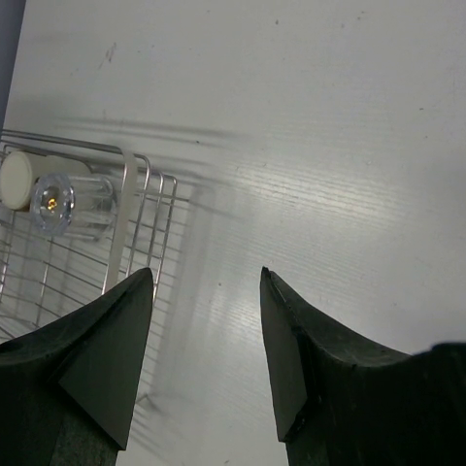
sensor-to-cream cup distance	41.2 centimeters.
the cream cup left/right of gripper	Left.
